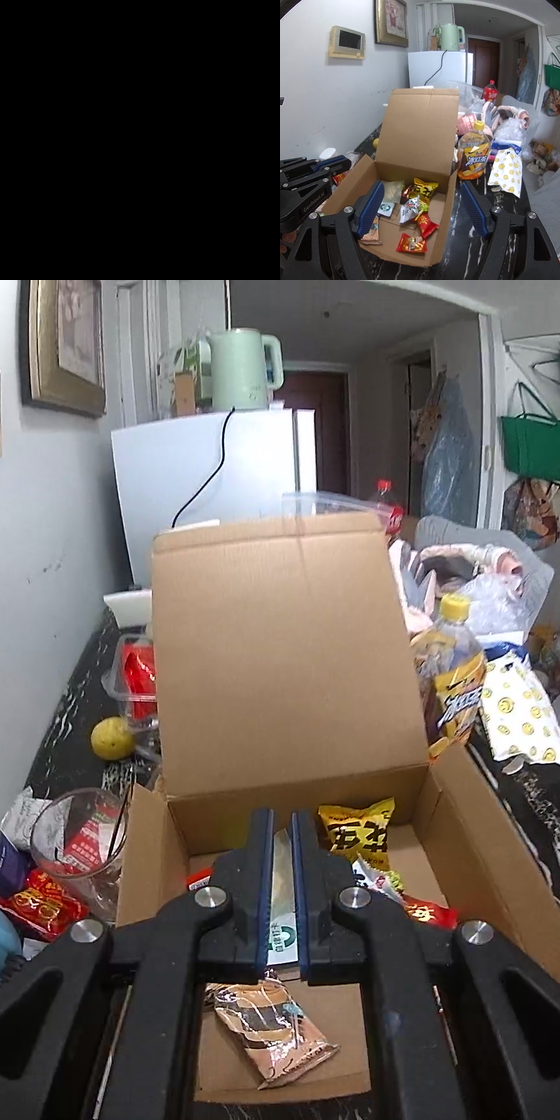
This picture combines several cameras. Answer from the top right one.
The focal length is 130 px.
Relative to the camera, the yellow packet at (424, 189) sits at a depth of 34.8 centimeters.
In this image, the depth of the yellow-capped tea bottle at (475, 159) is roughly 36.3 centimeters.
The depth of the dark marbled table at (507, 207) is 30.6 centimeters.
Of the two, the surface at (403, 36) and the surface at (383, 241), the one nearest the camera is the surface at (383, 241).
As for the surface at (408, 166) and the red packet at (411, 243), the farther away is the surface at (408, 166).
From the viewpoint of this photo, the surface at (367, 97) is 67.7 centimeters away.
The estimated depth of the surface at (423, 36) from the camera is 125.5 centimeters.
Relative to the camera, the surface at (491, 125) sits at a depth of 59.1 centimeters.
